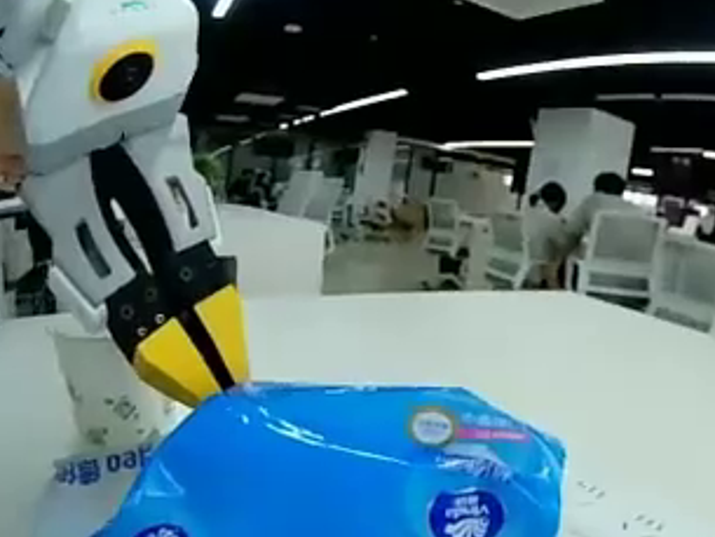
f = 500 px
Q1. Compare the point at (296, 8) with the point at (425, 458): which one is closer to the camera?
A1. the point at (425, 458)

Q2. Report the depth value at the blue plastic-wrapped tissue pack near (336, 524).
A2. approx. 0.123 m

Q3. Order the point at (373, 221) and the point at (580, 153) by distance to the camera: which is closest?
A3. the point at (580, 153)

